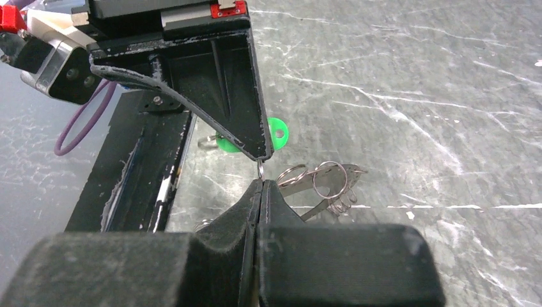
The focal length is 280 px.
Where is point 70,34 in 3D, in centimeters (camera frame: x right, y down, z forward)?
(-13.4, -7.7, 17.9)

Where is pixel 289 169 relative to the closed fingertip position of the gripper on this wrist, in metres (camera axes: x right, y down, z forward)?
(0.021, 0.001, 0.167)

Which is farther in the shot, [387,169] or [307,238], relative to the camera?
[387,169]

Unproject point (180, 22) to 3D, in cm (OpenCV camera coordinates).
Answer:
(-5.4, -7.3, 15.5)

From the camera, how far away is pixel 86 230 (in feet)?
1.039

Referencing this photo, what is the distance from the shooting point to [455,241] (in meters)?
0.248

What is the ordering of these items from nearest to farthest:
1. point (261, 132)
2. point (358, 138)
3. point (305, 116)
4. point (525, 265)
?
point (261, 132) < point (525, 265) < point (358, 138) < point (305, 116)

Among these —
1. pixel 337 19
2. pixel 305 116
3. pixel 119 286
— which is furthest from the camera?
pixel 337 19

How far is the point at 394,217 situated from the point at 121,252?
0.905 feet

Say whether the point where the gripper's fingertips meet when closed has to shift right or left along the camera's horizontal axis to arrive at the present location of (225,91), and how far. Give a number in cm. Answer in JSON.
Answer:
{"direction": "left", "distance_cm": 2.7}

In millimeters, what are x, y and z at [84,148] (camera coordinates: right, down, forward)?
(-273, -6, 391)

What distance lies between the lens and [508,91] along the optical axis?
1.047 feet

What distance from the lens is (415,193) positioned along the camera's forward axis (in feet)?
0.908

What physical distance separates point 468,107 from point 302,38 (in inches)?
9.88

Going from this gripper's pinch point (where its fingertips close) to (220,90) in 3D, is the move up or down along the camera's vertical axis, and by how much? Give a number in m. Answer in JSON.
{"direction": "up", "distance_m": 0.059}

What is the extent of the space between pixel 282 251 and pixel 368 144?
303 millimetres

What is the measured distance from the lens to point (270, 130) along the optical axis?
187mm

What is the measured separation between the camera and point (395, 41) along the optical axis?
1.297 ft

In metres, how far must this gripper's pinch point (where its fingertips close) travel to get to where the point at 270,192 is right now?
0.030

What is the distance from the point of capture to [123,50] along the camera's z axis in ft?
0.541

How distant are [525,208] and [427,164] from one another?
88mm

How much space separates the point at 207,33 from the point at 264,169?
0.185 m

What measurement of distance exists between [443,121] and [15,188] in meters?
0.557

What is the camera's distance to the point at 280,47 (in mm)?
434

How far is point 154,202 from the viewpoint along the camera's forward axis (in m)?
0.326

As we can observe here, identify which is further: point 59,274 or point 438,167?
point 438,167

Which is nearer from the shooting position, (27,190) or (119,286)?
(119,286)
